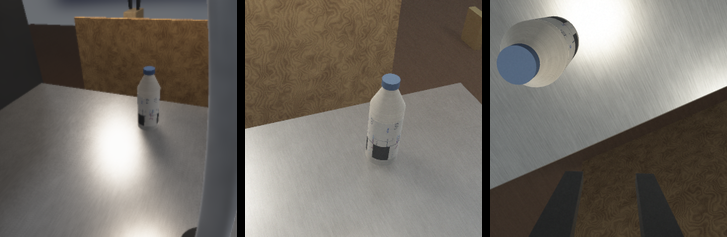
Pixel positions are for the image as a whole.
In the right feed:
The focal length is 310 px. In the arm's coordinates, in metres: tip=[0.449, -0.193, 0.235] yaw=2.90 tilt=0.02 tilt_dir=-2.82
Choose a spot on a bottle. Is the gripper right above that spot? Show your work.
Bottle: at (537, 51)
Where the gripper would land: (610, 56)
Offset right in the image ~ -0.060 m
Offset up in the image ~ 0.025 m
Image right, in the arm's axes = (cos(yaw), sin(yaw)) = (cos(2.90), sin(2.90)) = (-0.971, 0.239)
Image up, in the arm's axes = (-sin(yaw), cos(yaw)) = (-0.239, -0.971)
Move = offset right * image right + offset up * image up = -0.060 * (-0.971, 0.239) + 0.025 * (-0.239, -0.971) = (0.052, -0.039) m
Goal = tip + move = (0.449, -0.193) + (0.052, -0.039) = (0.501, -0.232) m
Distance to move = sqrt(0.052**2 + (-0.039)**2) = 0.065 m
Lined up (within 0.02 m)? 0.065 >= 0.02, so no
